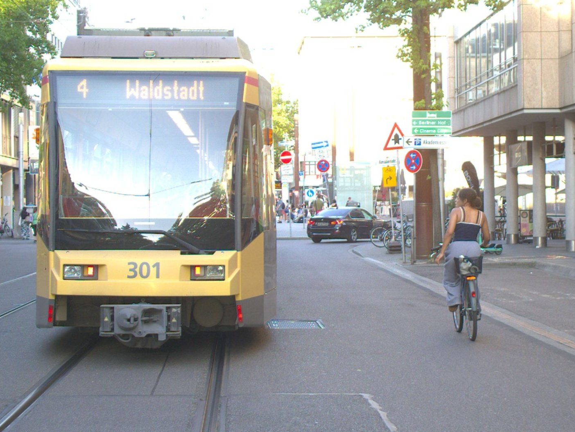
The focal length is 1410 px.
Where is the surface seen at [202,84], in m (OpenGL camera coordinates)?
(-0.83, 1.28, -13.75)

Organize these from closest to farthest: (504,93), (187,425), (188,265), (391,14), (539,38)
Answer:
(187,425) → (188,265) → (391,14) → (539,38) → (504,93)

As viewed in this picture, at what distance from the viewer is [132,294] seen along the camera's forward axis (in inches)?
509

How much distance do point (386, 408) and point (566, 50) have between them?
28932 mm

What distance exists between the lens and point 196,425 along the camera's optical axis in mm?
9835

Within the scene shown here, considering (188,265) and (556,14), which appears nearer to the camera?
(188,265)

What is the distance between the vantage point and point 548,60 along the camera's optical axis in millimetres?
38153

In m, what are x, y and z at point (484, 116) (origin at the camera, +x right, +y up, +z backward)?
(6.50, 3.26, -46.37)

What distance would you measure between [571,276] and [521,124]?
16.0 m

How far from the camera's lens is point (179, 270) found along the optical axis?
1302 cm

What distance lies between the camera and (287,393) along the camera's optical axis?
11.5m

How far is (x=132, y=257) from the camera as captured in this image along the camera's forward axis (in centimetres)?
1308

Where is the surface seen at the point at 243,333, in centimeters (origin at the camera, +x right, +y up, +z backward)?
(-48, -128, -1547)

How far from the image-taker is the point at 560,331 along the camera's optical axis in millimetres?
17692

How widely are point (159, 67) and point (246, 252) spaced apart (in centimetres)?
203

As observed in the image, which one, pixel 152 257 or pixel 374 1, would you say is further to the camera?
pixel 374 1

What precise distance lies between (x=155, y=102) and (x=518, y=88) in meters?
28.5

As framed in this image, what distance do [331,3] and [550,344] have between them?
22.3 m

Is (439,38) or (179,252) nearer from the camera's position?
(179,252)

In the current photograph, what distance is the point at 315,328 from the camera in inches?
696

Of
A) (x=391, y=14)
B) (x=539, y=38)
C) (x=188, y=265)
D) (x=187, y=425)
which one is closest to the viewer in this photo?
(x=187, y=425)

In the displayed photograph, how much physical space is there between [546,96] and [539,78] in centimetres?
52

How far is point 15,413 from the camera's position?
10.5 m
